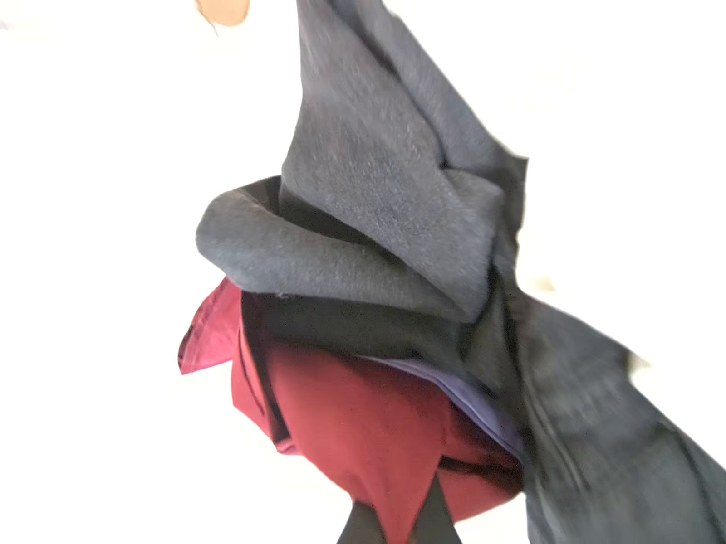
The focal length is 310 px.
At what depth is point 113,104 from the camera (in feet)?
1.13

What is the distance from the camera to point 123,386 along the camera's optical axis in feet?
0.86

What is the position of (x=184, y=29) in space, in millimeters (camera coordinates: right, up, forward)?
(-205, 267, 378)

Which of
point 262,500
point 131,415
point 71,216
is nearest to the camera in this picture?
point 262,500

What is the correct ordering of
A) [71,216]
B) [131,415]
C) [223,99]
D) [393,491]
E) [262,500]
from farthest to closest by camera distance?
[223,99], [71,216], [131,415], [262,500], [393,491]

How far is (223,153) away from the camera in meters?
0.32

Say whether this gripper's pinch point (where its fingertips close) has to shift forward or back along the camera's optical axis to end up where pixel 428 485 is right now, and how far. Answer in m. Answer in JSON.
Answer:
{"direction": "back", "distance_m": 0.028}

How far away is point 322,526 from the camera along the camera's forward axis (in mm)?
227

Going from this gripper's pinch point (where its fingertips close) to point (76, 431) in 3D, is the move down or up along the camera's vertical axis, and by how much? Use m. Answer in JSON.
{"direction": "down", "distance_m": 0.061}

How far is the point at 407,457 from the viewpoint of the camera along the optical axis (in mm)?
75

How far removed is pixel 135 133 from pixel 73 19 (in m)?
0.19

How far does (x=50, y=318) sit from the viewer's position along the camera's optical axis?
0.28m

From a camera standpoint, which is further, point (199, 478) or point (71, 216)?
point (71, 216)

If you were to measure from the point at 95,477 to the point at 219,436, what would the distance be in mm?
84

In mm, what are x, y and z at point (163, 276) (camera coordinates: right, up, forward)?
(-170, -3, 287)

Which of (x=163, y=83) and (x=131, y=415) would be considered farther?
(x=163, y=83)

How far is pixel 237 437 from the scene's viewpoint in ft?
0.81

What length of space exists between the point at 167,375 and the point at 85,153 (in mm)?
227

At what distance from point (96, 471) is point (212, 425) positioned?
0.08 metres

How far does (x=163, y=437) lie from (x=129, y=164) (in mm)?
237

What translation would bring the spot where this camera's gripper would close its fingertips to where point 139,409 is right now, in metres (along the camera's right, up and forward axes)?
(-0.177, -0.049, 0.161)

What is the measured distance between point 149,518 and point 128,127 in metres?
0.33

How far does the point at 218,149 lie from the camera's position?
32.5 cm

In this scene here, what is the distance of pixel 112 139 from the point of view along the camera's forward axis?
33.2 cm

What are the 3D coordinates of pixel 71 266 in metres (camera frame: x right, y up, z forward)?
(-0.246, 0.005, 0.293)

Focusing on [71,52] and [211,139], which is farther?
[71,52]

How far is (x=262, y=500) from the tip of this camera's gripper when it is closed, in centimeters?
19.1
